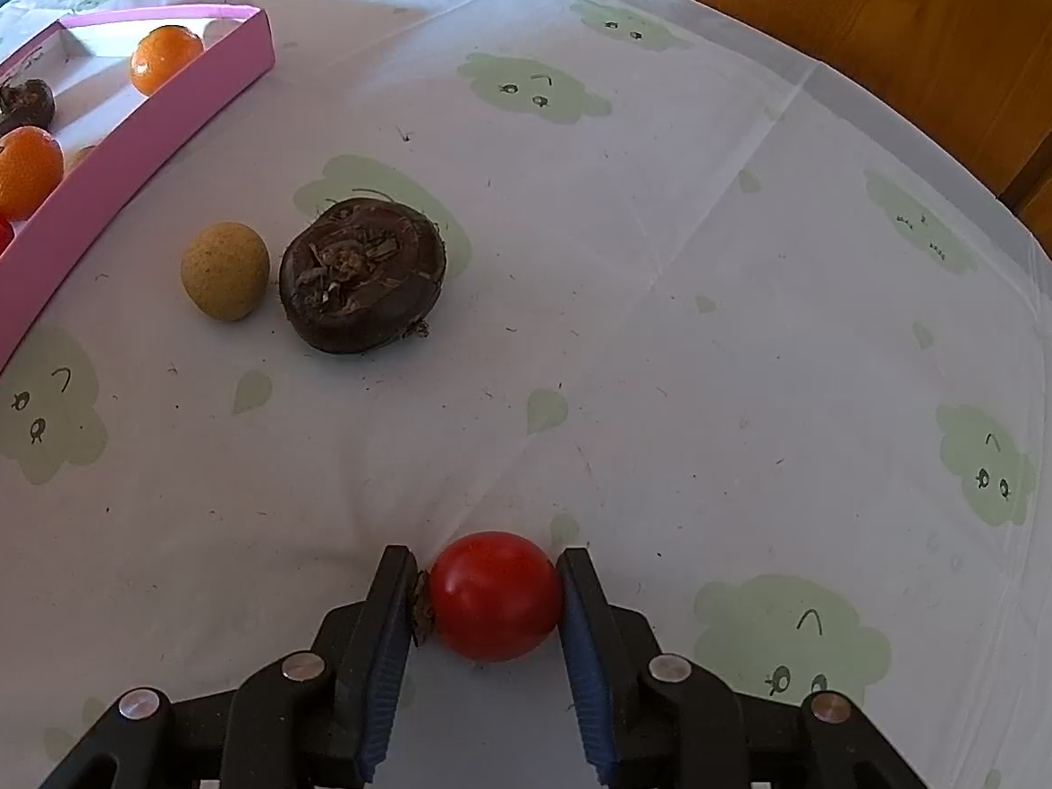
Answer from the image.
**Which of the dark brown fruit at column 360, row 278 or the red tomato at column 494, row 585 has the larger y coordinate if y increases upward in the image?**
the dark brown fruit

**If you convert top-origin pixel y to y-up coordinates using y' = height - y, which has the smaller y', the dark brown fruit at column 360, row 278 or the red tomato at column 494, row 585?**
the red tomato

